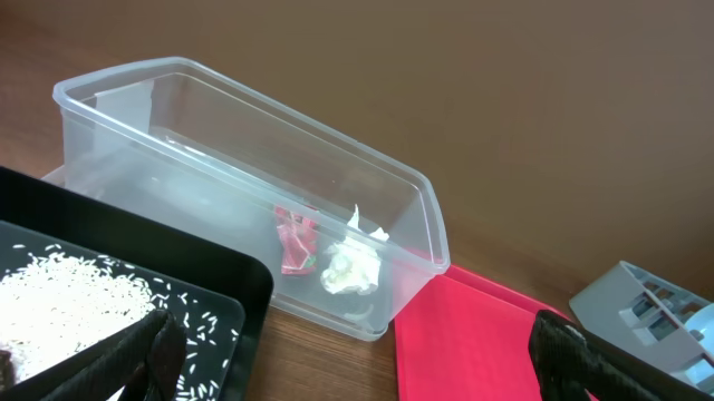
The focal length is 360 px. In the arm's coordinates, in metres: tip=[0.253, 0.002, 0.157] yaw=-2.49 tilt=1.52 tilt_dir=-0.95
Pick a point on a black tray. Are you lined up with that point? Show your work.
Black tray: pixel (40, 207)
Where the gripper would land if lowered vertically: below the image
Offset right in the image ≈ -0.177 m
Offset up in the image ≈ 0.151 m
Image right, in the arm's axes = (cos(yaw), sin(yaw)) = (cos(-2.49), sin(-2.49)) = (-0.795, -0.606)
Image up, in the arm's axes = (-sin(yaw), cos(yaw)) = (0.606, -0.795)
Move = offset right × image right + offset up × image up = -0.177 × (-0.795, -0.606) + 0.151 × (0.606, -0.795) = (0.232, -0.013) m
Goal = tip + move = (0.253, 0.002) + (0.232, -0.013) = (0.485, -0.011) m
Distance to move = √(0.232² + (-0.013)²) = 0.232 m
Lined up (within 0.02 m)? 0.232 ≥ 0.02, so no
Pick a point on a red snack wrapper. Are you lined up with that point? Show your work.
Red snack wrapper: pixel (296, 227)
Where the gripper would land if lowered vertically: below the image
Offset right in the image ≈ -0.009 m
Offset up in the image ≈ 0.154 m
Image right, in the arm's axes = (cos(yaw), sin(yaw)) = (cos(-2.49), sin(-2.49)) = (-0.795, -0.606)
Image up, in the arm's axes = (-sin(yaw), cos(yaw)) = (0.606, -0.795)
Move = offset right × image right + offset up × image up = -0.009 × (-0.795, -0.606) + 0.154 × (0.606, -0.795) = (0.100, -0.117) m
Goal = tip + move = (0.253, 0.002) + (0.100, -0.117) = (0.353, -0.115) m
Distance to move = √(0.100² + (-0.117)²) = 0.154 m
Lined up (within 0.02 m)? 0.154 ≥ 0.02, so no
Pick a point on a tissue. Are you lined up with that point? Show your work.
Tissue: pixel (350, 276)
Where the gripper would land if lowered vertically: below the image
Offset right in the image ≈ 0.048 m
Offset up in the image ≈ 0.153 m
Image right, in the arm's axes = (cos(yaw), sin(yaw)) = (cos(-2.49), sin(-2.49)) = (-0.795, -0.606)
Image up, in the arm's axes = (-sin(yaw), cos(yaw)) = (0.606, -0.795)
Move = offset right × image right + offset up × image up = 0.048 × (-0.795, -0.606) + 0.153 × (0.606, -0.795) = (0.055, -0.151) m
Goal = tip + move = (0.253, 0.002) + (0.055, -0.151) = (0.308, -0.149) m
Distance to move = √(0.055² + (-0.151)²) = 0.161 m
Lined up (within 0.02 m)? 0.161 ≥ 0.02, so no
